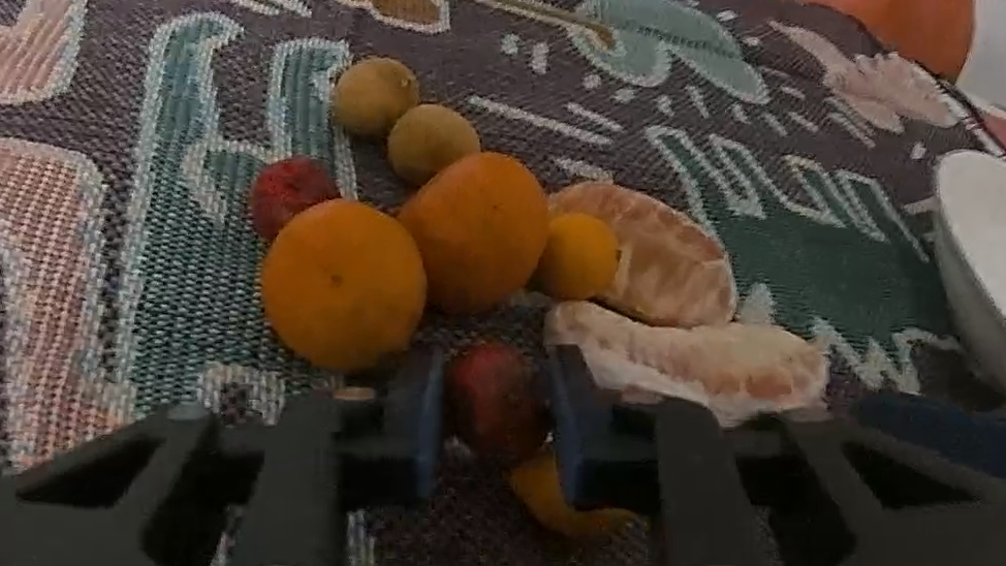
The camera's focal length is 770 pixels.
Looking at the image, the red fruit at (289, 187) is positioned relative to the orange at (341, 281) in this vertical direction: up.
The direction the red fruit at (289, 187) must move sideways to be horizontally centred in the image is right.
